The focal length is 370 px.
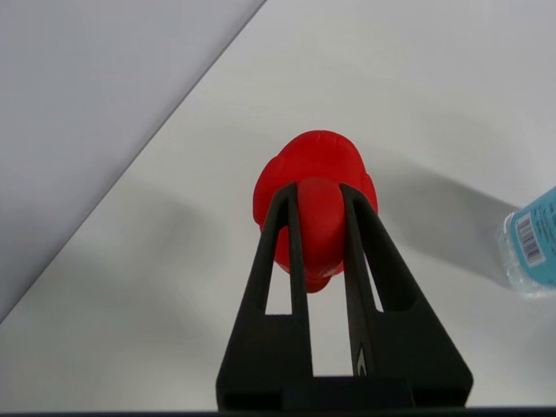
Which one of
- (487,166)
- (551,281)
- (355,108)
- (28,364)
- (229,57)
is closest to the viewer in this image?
(551,281)

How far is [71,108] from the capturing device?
247 mm

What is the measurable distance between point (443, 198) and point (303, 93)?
14.9 centimetres

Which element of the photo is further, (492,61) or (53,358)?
(492,61)

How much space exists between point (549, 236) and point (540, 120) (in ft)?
0.501

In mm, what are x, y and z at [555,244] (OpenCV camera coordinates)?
(156, 20, 202)

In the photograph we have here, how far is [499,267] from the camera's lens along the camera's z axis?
26.0 cm

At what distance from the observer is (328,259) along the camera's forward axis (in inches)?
4.09

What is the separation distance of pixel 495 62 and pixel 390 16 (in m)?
0.108

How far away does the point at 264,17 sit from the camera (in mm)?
370

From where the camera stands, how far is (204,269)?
272 millimetres

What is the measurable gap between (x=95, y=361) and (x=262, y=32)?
12.32 inches

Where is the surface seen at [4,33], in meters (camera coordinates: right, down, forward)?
(-0.141, -0.090, 0.198)

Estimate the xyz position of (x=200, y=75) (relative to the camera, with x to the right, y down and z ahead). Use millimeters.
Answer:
(-71, -124, 350)

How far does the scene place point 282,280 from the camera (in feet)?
0.868

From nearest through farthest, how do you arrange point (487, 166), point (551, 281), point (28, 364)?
1. point (551, 281)
2. point (28, 364)
3. point (487, 166)

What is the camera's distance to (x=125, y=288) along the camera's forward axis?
26.9cm

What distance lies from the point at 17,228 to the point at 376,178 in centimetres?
25.4

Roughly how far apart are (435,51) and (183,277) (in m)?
0.298

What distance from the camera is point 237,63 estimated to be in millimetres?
348

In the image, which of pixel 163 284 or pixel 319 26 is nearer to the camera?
pixel 163 284

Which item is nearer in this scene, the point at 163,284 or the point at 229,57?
the point at 163,284

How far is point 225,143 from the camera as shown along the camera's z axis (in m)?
0.314
